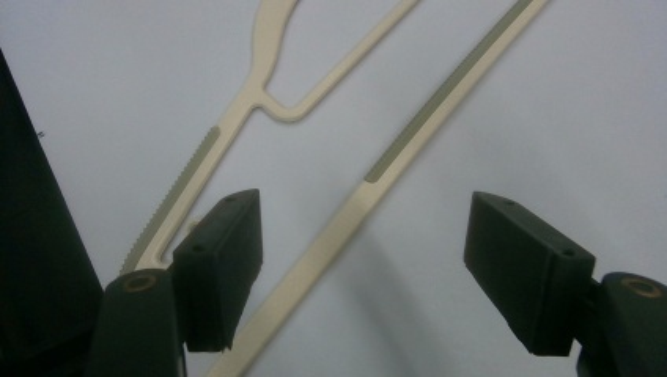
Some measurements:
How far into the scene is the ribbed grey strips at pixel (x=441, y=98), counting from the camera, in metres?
approximately 0.177 metres
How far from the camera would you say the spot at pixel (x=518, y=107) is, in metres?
approximately 0.178 metres
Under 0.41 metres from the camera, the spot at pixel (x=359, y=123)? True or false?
true
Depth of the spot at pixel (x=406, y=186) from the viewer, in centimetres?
approximately 16.6 centimetres
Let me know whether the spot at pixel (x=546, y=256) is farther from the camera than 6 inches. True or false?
false
